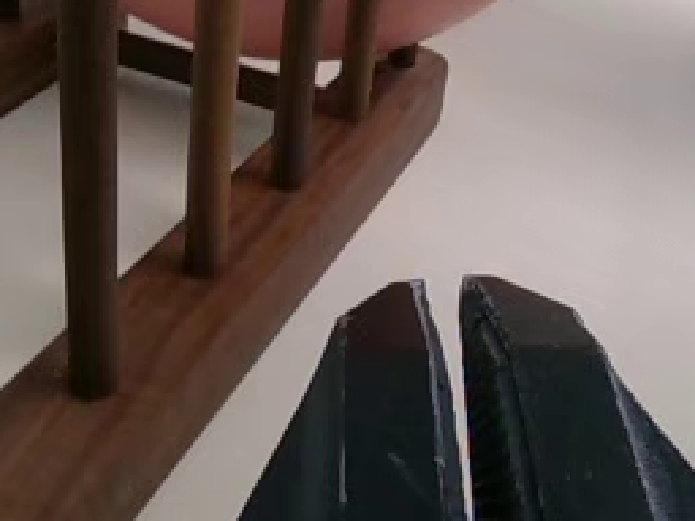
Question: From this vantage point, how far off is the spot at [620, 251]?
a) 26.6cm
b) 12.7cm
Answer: a

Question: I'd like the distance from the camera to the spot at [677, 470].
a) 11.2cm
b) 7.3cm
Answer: b

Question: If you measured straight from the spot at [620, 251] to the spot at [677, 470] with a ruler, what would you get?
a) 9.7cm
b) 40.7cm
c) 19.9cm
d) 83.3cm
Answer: c

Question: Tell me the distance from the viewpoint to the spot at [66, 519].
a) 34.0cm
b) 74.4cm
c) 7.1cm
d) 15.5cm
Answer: d

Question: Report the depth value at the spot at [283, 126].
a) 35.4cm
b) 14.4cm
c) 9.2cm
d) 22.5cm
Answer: d

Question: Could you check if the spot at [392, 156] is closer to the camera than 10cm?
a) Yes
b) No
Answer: b

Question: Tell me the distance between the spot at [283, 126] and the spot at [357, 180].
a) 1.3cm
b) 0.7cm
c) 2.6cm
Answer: c

